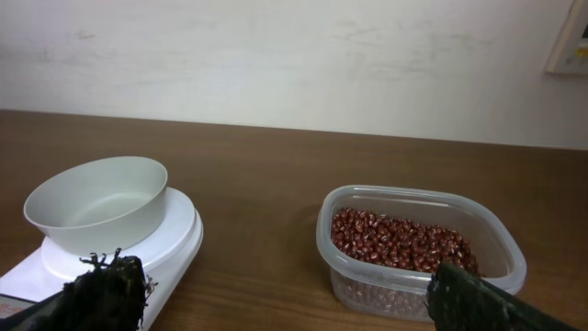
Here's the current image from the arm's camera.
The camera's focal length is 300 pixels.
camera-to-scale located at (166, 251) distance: 27.9 centimeters
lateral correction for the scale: 11.8 centimeters left
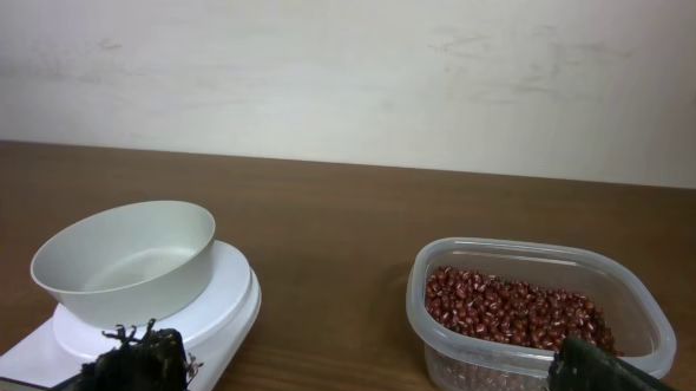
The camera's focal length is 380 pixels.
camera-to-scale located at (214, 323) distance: 27.9 centimeters
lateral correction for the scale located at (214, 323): 11.8 centimeters left
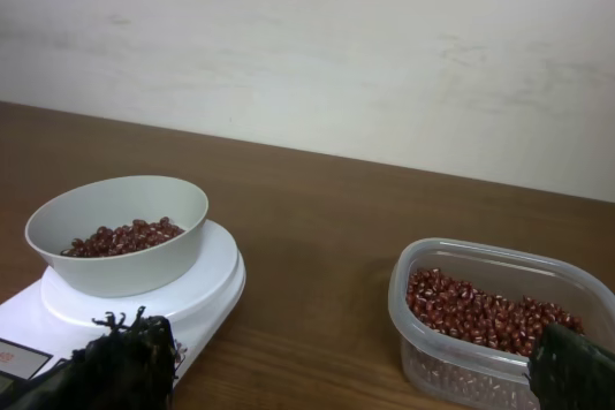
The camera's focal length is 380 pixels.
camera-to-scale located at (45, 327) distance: 26.1 centimeters
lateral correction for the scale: 22.1 centimeters left
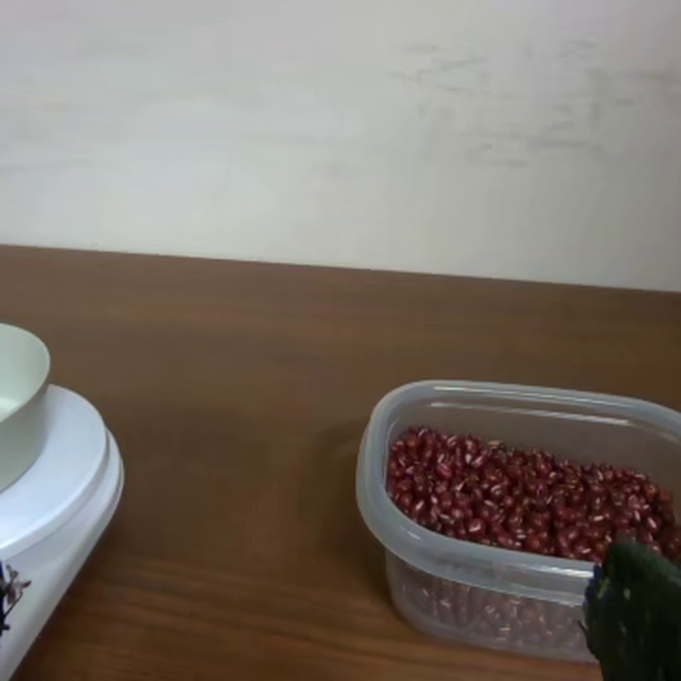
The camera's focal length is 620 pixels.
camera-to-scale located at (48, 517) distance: 27.9 centimeters
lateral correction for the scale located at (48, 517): 11.8 centimeters left
